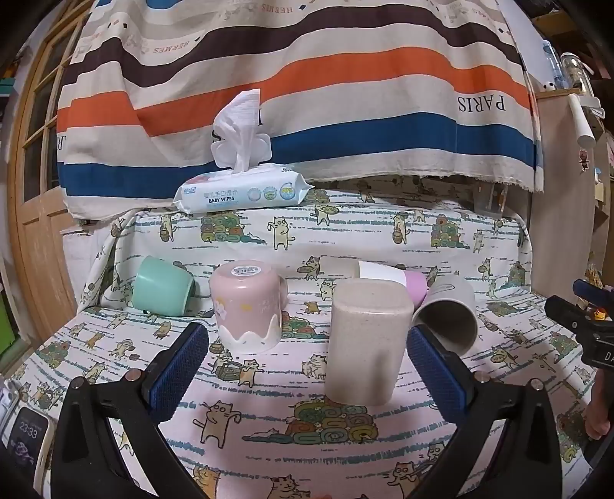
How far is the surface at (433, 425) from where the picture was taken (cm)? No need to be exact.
14
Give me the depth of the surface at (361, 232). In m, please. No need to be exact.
0.36
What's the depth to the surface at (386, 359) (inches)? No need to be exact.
6
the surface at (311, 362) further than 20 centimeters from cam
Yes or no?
yes
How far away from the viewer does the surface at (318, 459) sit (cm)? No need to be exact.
13
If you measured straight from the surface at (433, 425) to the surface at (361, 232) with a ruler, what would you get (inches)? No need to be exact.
11
